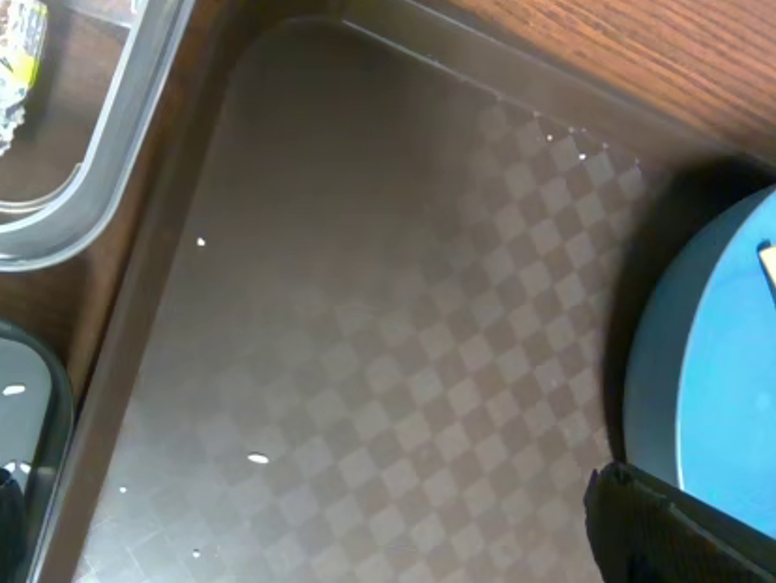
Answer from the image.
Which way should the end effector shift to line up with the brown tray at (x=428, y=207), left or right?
right
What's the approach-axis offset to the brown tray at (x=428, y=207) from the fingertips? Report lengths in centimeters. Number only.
14.9
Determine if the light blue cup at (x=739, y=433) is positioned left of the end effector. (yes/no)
no
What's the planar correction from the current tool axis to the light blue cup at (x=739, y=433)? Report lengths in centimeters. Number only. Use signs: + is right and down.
19.5, 10.5
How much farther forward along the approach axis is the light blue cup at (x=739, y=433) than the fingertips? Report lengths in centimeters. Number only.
14.1
